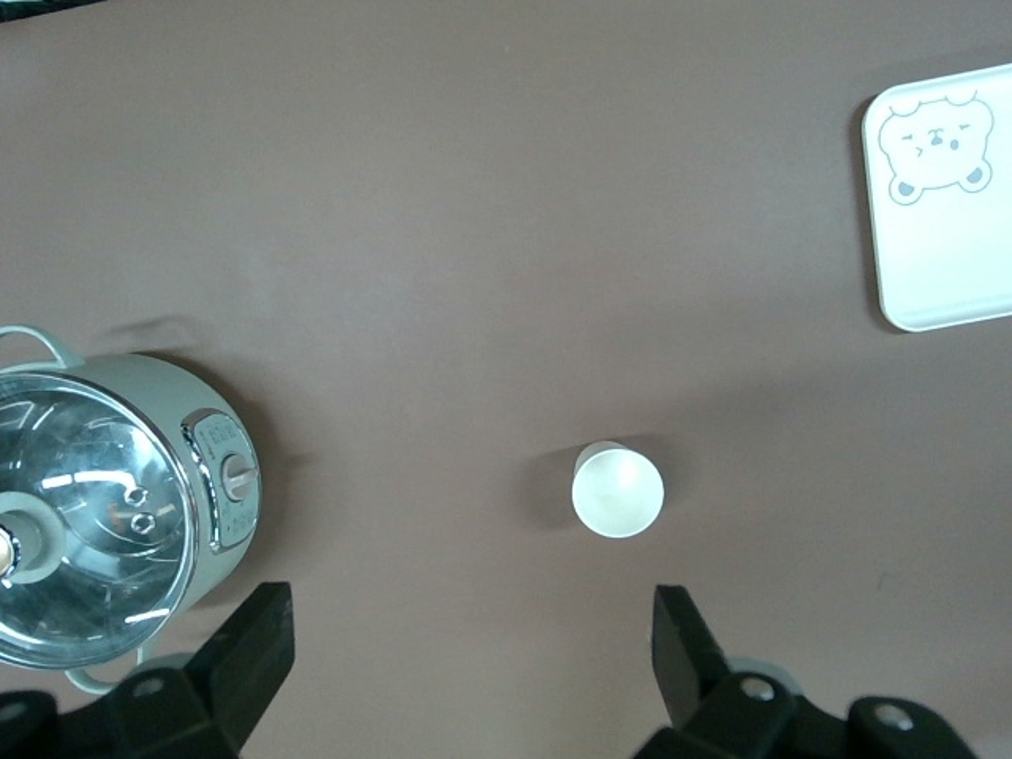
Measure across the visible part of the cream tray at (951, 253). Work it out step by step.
Actual size: about 22.4 cm
Edge pixels: (936, 78), (936, 328)
Size in the image = 328 - 78 = 250 px
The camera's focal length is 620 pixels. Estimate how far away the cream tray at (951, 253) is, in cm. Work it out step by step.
Distance from the camera = focal length * actual size / size in the image = 620 * 22.4 / 250 = 55.6 cm
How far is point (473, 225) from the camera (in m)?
0.572
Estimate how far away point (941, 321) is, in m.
0.569
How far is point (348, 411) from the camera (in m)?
0.595
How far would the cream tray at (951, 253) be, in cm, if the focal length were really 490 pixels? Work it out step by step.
Distance from the camera = focal length * actual size / size in the image = 490 * 22.4 / 250 = 43.9 cm
